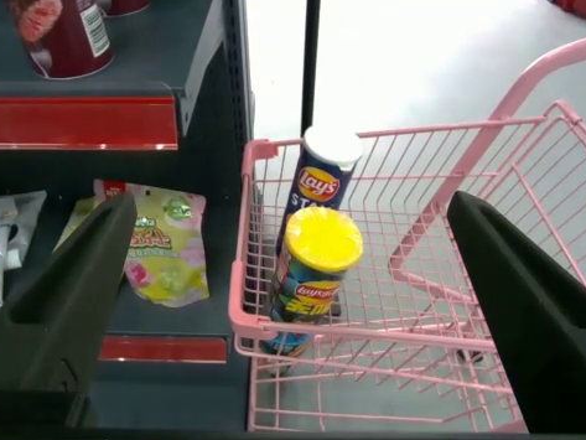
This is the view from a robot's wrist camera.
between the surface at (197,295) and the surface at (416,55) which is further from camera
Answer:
The surface at (416,55).
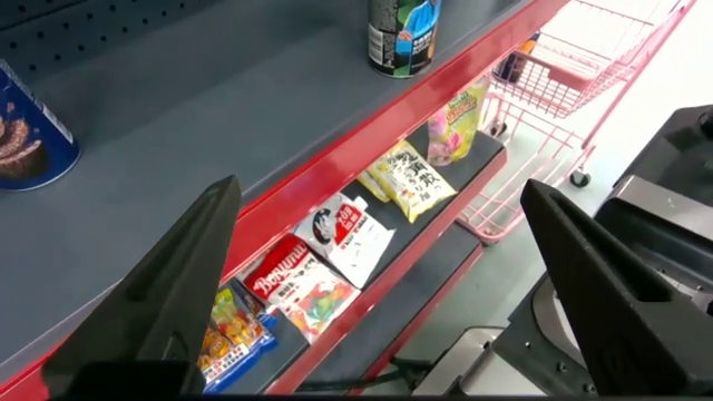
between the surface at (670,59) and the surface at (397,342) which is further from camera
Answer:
The surface at (670,59).
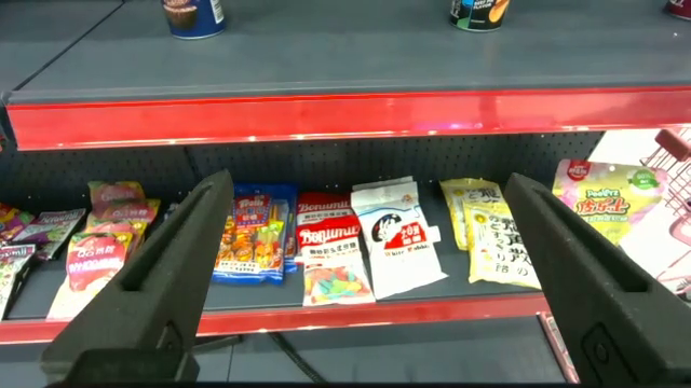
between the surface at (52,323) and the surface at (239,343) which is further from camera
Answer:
The surface at (239,343).
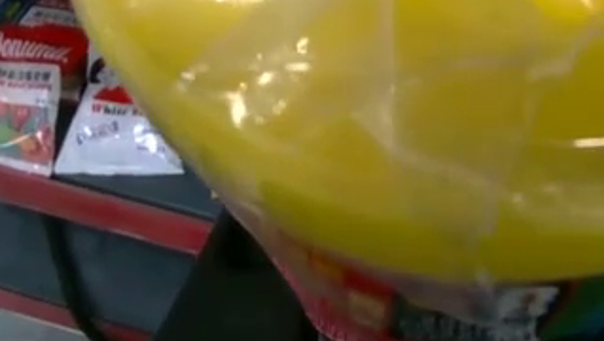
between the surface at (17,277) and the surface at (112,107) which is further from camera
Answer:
The surface at (17,277).
